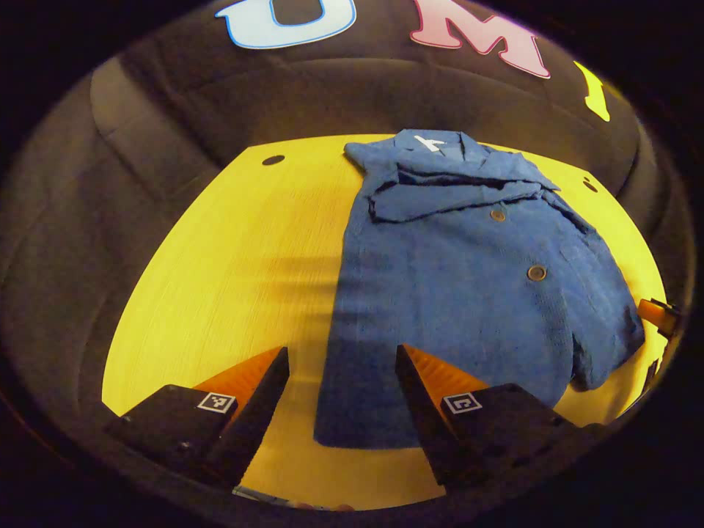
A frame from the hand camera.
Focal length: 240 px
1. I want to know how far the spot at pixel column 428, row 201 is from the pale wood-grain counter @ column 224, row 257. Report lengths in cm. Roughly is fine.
As the crow flies, the spot at pixel column 428, row 201 to the pale wood-grain counter @ column 224, row 257 is 29 cm.
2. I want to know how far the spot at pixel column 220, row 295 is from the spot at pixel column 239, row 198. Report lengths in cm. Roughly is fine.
As the crow flies, the spot at pixel column 220, row 295 to the spot at pixel column 239, row 198 is 23 cm.
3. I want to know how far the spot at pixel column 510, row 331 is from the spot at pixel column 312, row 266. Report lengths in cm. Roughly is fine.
As the crow flies, the spot at pixel column 510, row 331 to the spot at pixel column 312, row 266 is 22 cm.
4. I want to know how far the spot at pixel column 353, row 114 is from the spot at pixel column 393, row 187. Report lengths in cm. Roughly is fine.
As the crow flies, the spot at pixel column 353, row 114 to the spot at pixel column 393, row 187 is 34 cm.
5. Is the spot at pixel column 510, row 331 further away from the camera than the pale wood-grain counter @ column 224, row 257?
no
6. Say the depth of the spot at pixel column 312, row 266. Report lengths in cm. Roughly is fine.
The distance from the camera to the spot at pixel column 312, row 266 is 26 cm.
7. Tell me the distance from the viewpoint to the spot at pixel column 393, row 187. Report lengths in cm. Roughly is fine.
The camera is separated from the spot at pixel column 393, row 187 by 33 cm.
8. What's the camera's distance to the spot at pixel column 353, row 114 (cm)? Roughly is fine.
As far as I can tell, the spot at pixel column 353, row 114 is 48 cm from the camera.
